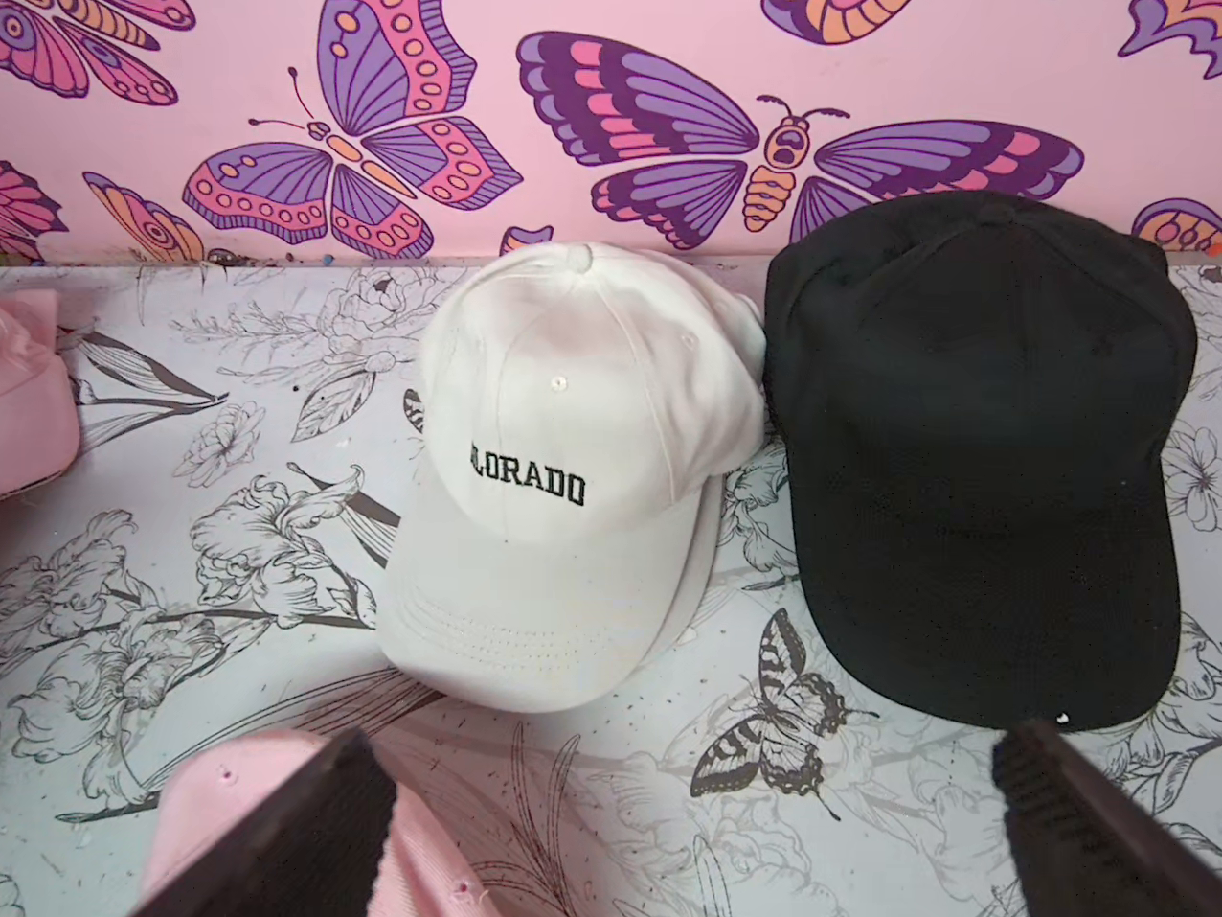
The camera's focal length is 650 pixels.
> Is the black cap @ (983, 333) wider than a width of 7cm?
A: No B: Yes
B
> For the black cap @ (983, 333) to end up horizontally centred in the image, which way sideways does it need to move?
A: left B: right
A
